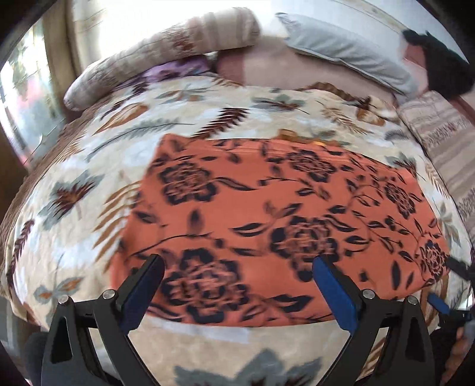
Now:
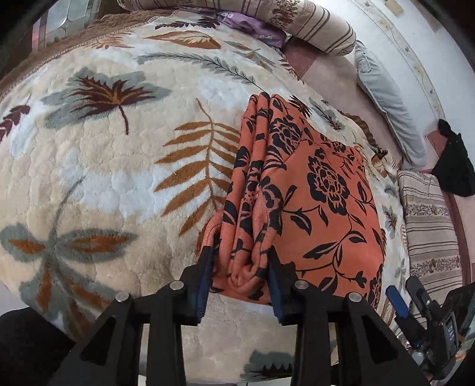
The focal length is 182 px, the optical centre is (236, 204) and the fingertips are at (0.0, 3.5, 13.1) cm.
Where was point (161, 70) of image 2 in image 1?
[100, 160]
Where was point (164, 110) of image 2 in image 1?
[99, 192]
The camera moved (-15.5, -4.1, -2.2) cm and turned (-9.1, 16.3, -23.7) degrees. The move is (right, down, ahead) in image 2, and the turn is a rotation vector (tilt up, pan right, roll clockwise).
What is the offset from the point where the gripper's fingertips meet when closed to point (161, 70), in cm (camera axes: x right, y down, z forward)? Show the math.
Same point in image 1: (100, 160)
Lens distortion: too large to triangulate
Depth by eye ≈ 19.3 cm
Right of the camera ≈ -10.9 cm
Down from the camera ≈ -19.2 cm
Offset = (right, down, depth) - fingertips = (-10.9, -19.2, 19.3) - (0.0, 3.5, 13.1) = (-10.9, -22.7, 6.2) cm
Between the fingers? no
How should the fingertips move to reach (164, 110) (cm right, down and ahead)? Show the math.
Same point in image 1: (99, 192)
Lens distortion: too large to triangulate
Depth by eye ≈ 16.9 cm
Right of the camera ≈ -7.9 cm
Down from the camera ≈ -10.3 cm
Offset = (right, down, depth) - fingertips = (-7.9, -10.3, 16.9) - (0.0, 3.5, 13.1) = (-7.9, -13.8, 3.8) cm
Between the fingers? no
